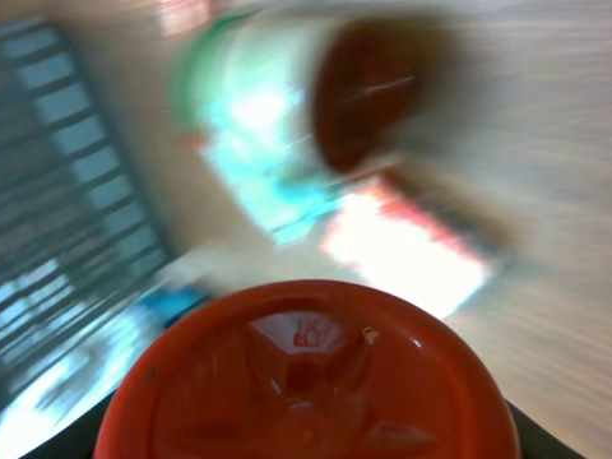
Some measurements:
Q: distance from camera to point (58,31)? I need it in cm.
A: 42.4 centimetres
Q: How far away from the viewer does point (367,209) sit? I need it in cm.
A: 21.0 centimetres
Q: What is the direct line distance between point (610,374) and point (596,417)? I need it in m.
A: 0.034 metres
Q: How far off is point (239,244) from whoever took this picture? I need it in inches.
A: 16.9 inches
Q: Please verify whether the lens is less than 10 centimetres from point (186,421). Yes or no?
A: yes
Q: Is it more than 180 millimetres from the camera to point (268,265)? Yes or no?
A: yes
